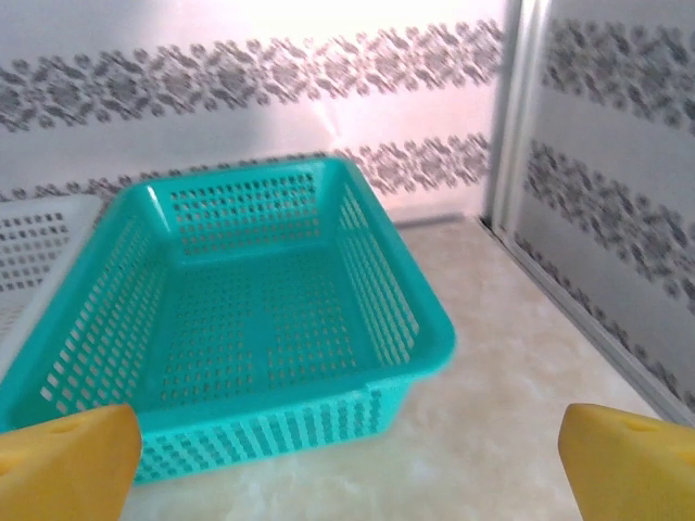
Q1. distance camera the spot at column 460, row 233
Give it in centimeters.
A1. 56 cm

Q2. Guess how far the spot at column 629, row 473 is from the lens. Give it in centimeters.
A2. 7 cm

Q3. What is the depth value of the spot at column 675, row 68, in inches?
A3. 13 in

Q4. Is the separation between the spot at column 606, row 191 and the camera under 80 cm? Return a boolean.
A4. True

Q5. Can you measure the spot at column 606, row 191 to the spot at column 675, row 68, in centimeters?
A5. 12 cm

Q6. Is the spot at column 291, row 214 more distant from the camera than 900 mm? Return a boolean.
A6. False

